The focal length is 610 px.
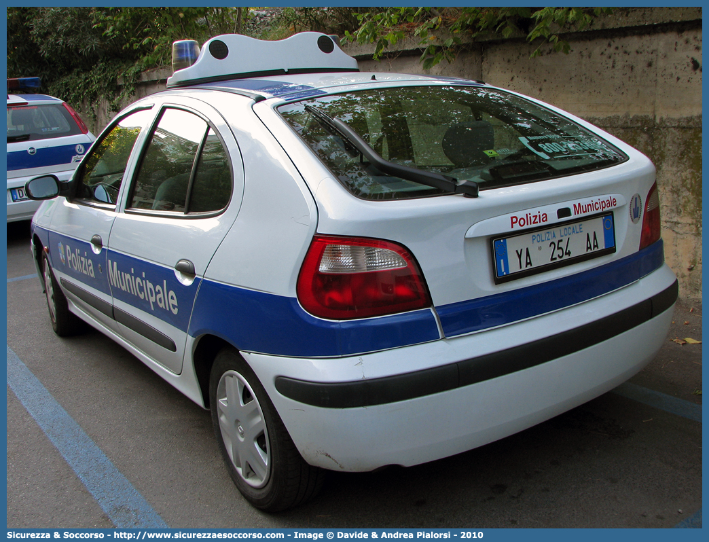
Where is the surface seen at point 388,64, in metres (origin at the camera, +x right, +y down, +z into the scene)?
(0.38, -2.34, 6.89)

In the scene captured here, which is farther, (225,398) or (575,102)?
(575,102)

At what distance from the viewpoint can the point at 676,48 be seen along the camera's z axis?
428 cm

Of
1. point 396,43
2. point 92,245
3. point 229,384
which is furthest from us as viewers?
point 396,43

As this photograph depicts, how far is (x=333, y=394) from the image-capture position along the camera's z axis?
1837 millimetres

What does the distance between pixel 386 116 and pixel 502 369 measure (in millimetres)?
1136

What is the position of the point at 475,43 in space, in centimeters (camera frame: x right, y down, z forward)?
(114, -215, 573)

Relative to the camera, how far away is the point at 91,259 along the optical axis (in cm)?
335

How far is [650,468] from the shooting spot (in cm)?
243

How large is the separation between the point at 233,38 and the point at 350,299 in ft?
6.29

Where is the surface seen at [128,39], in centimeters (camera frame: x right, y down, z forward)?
(-462, -473, 1242)

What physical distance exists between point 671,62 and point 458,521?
370cm

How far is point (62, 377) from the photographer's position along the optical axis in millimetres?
3793

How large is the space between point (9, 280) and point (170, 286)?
4.62 meters

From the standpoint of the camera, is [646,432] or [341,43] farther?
[341,43]

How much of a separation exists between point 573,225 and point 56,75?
15.9m

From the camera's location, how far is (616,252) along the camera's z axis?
2.27m

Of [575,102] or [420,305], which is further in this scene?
[575,102]

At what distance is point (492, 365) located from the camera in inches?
75.6

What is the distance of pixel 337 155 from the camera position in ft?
6.93

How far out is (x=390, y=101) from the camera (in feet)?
8.34

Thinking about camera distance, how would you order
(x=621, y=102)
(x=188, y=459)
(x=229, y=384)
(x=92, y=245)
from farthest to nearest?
1. (x=621, y=102)
2. (x=92, y=245)
3. (x=188, y=459)
4. (x=229, y=384)

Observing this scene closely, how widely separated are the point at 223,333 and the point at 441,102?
1.35 meters
